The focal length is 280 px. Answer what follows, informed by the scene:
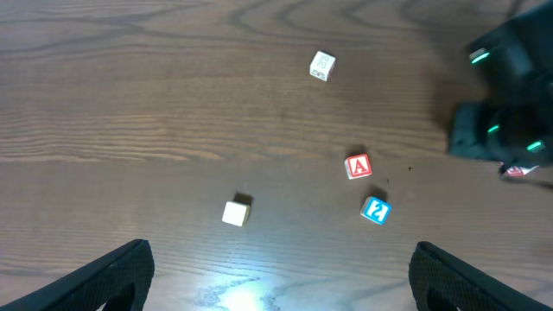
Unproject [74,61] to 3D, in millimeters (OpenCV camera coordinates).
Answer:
(-382, -176, 519)

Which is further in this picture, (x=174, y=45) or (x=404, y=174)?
(x=174, y=45)

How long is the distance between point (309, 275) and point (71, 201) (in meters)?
0.418

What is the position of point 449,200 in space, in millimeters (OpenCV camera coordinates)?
(254, 67, 415)

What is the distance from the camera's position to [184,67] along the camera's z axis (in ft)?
1.619

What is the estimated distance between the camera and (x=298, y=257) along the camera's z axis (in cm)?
42.5

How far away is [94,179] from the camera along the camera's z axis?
18.81 inches

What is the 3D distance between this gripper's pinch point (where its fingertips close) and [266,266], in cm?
35.9

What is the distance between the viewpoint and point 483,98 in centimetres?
43.2

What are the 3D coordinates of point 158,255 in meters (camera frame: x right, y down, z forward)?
(-0.193, 0.159, 0.447)

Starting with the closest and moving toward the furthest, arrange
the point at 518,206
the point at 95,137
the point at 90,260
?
the point at 518,206, the point at 90,260, the point at 95,137

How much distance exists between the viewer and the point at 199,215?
0.450 m

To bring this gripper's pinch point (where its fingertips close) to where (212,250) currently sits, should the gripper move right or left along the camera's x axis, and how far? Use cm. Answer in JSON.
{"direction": "left", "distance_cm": 10.4}

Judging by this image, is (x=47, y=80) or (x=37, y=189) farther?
(x=47, y=80)

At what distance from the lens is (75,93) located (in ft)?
1.667

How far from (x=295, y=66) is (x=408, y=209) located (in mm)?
289

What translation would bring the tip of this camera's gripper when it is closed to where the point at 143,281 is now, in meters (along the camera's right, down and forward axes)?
(-0.043, 0.008, -0.004)

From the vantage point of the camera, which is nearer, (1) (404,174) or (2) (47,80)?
(1) (404,174)

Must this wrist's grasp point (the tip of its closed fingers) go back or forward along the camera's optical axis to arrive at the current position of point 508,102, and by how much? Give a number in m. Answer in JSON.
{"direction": "forward", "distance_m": 0.138}

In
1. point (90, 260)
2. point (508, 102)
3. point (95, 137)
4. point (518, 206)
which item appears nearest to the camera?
point (508, 102)

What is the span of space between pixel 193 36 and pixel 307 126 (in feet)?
0.867

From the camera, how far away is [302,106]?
1.508ft

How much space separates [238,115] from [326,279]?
0.291 metres

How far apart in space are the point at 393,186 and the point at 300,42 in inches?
11.05

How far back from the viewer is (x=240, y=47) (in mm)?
488

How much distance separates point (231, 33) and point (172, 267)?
15.95 inches

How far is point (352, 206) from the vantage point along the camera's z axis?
428 mm
